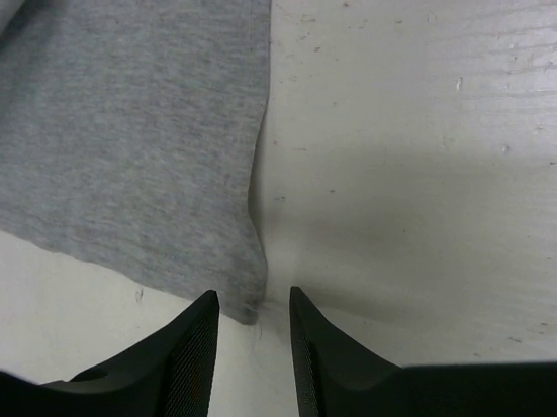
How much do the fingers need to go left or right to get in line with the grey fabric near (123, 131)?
5.9 cm left, approximately.
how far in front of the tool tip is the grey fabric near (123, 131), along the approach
Around 7.4 cm to go.
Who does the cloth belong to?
Can't tell from the photo.
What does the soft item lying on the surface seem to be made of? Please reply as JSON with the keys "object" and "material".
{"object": "cloth", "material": "woven or knitted fabric"}
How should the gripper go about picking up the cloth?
Pinch a corner or edge gently.
